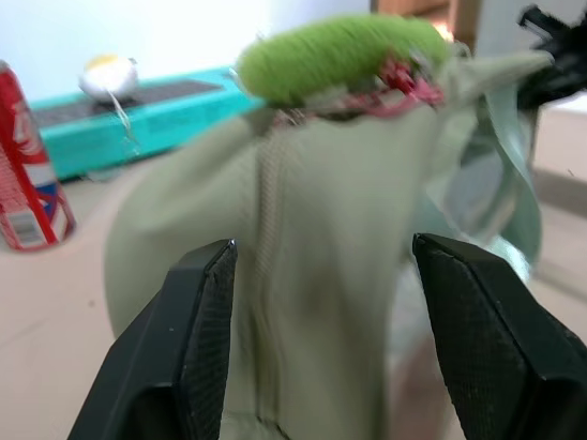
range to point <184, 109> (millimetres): 481
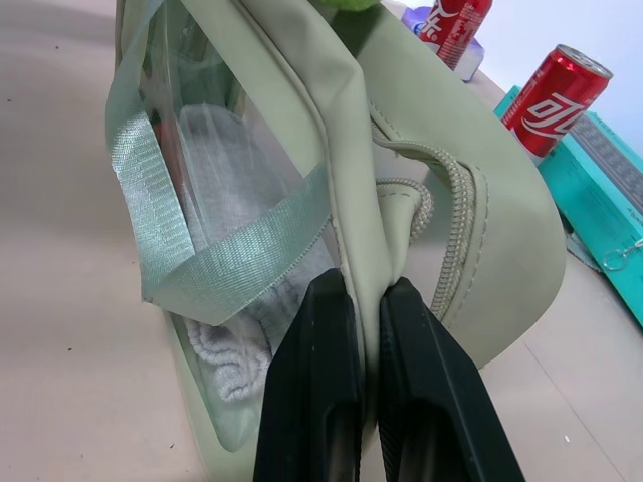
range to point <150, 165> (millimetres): 172
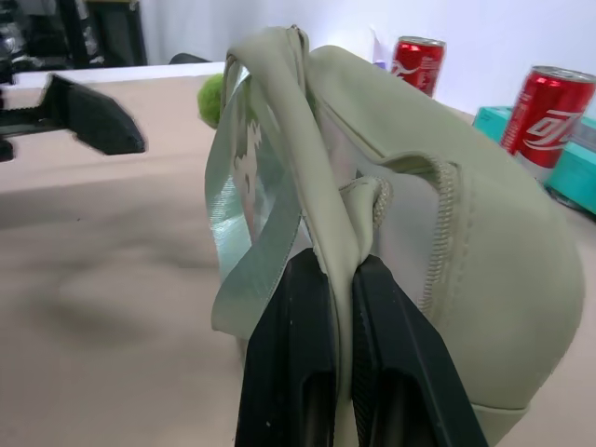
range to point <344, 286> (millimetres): 76
